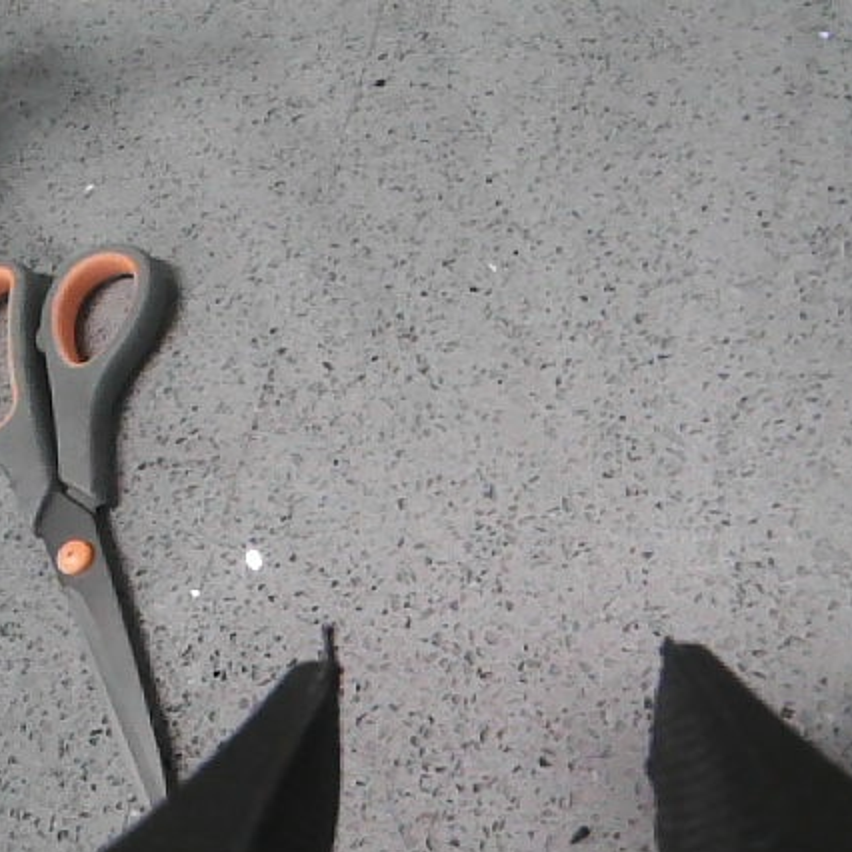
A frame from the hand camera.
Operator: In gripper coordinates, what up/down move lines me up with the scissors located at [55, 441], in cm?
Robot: You'd move 2.8 cm down.
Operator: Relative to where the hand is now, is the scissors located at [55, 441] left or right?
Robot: Confirmed: left.
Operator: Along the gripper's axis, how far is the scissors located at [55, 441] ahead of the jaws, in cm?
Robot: About 18.3 cm along the axis.
